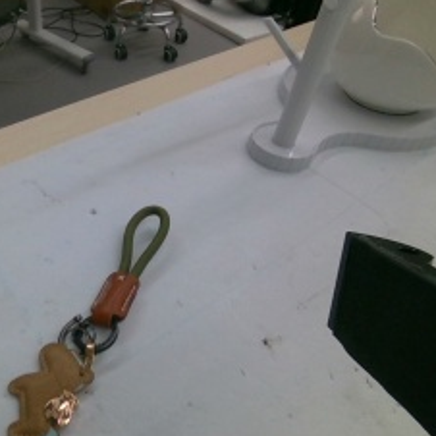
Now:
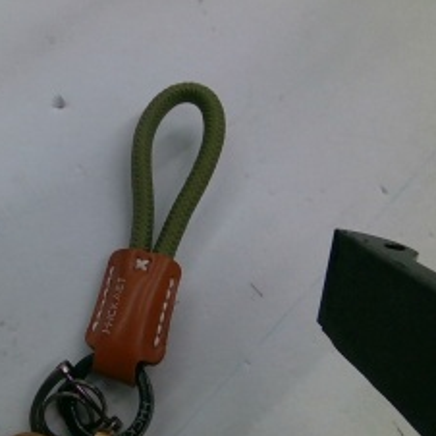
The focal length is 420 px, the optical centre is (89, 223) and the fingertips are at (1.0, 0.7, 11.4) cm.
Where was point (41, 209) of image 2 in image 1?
[77, 255]
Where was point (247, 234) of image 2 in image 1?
[178, 278]
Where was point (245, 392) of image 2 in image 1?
[167, 345]
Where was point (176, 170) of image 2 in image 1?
[146, 246]
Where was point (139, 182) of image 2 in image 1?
[125, 245]
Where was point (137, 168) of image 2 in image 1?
[125, 240]
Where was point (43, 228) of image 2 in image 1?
[77, 264]
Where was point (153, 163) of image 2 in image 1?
[134, 240]
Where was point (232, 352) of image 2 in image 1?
[162, 328]
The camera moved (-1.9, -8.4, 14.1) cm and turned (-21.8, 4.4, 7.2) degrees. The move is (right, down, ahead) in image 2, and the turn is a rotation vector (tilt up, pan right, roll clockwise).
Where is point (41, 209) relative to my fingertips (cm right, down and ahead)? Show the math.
Match in image 1: (77, 255)
Lens distortion: small
Without the rotation = (77, 255) rotated by (21.8, -4.4, -7.2) degrees = (37, 95)
Parallax in y = 95 − 209 = -114 px
Pixels from centre = 95 − 223 = -128 px
Depth = (focal length × move down − pixels from centre × move ahead) ÷ parallax = (420 × (-8.4) − (-128) × 14.1) ÷ (-114) = (-3528 − (-1804.8)) ÷ (-114) = -1723.2 ÷ (-114) = 15.1 cm
Right of the camera = (x − centre x) × depth ÷ focal length = (41 − 89) × 15.1 ÷ 420 = -1.7 cm
Down from the camera = (y − centre y) × depth ÷ focal length = (209 − 223) × 15.1 ÷ 420 = -0.5 cm
Offset = (right, down, depth) − fingertips = (-1.7, -0.5, 15.1) − (1.0, 0.7, 11.4) = (-2.7, -1.2, 3.7) cm
Between the fingers? no
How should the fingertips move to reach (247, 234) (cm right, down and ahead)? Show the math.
Match in image 1: (178, 278)
Lens distortion: small
Without the rotation = (178, 278) rotated by (21.8, -4.4, -7.2) degrees = (142, 106)
Parallax in y = 106 − 234 = -128 px
Pixels from centre = 106 − 223 = -117 px
Depth = (focal length × move down − pixels from centre × move ahead) ÷ parallax = (420 × (-8.4) − (-117) × 14.1) ÷ (-128) = (-3528 − (-1649.7)) ÷ (-128) = -1878.3 ÷ (-128) = 14.7 cm
Right of the camera = (x − centre x) × depth ÷ focal length = (247 − 89) × 14.7 ÷ 420 = 5.5 cm
Down from the camera = (y − centre y) × depth ÷ focal length = (234 − 223) × 14.7 ÷ 420 = 0.4 cm
Offset = (right, down, depth) − fingertips = (5.5, 0.4, 14.7) − (1.0, 0.7, 11.4) = (4.5, -0.3, 3.3) cm
Between the fingers? no
